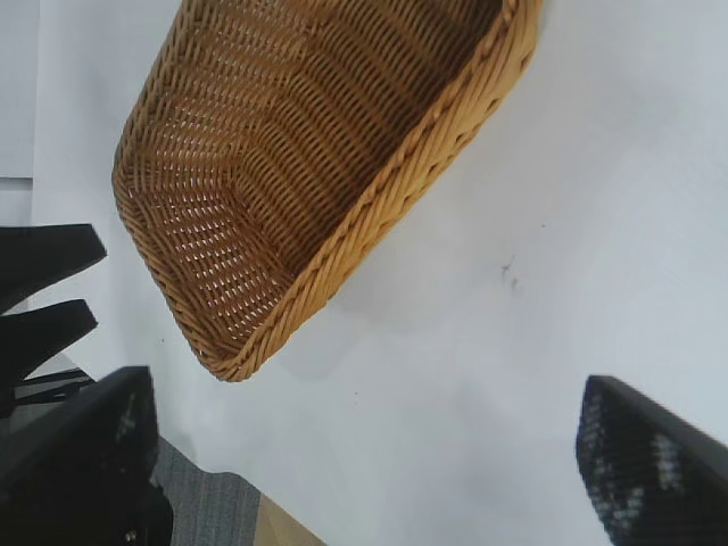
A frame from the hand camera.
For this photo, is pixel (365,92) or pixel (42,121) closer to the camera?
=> pixel (365,92)
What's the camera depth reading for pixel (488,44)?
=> about 0.231 m
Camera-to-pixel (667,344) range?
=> about 0.265 m
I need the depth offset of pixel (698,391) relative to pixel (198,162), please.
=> about -0.149 m
